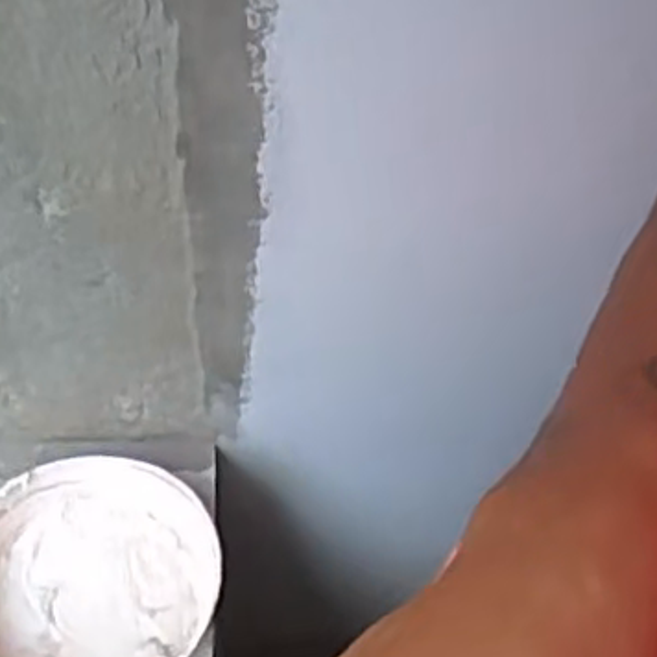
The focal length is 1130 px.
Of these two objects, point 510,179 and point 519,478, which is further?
point 510,179

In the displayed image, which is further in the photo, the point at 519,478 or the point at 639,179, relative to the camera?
the point at 639,179

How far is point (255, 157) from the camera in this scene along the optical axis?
0.622m

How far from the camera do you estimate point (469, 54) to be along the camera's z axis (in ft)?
1.879

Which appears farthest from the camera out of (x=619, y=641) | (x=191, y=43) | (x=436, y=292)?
(x=436, y=292)

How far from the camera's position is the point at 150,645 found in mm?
827

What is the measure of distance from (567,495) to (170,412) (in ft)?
2.060

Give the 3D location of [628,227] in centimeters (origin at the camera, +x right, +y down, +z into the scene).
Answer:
(17.7, -6.0, 66.6)

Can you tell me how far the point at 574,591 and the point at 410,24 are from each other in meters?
0.362

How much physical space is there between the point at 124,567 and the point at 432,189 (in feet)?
1.310

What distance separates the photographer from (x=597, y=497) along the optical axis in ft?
0.905

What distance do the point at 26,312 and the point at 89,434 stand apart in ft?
0.607

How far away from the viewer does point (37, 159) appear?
24.28 inches

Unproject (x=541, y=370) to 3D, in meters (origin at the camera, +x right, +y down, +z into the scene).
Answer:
(0.139, 0.027, 0.737)

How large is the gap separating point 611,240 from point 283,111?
21.8cm

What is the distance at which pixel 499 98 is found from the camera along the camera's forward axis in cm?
59.7

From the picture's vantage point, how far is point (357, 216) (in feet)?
2.150

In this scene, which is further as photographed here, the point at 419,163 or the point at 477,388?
the point at 477,388

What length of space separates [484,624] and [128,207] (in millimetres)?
450

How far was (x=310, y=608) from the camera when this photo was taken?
1.323 metres

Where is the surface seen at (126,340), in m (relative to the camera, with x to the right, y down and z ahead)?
(-0.139, 0.008, 0.783)

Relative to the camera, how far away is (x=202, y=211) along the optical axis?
2.166 ft

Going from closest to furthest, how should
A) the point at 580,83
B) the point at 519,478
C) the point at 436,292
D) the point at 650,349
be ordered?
1. the point at 519,478
2. the point at 650,349
3. the point at 580,83
4. the point at 436,292
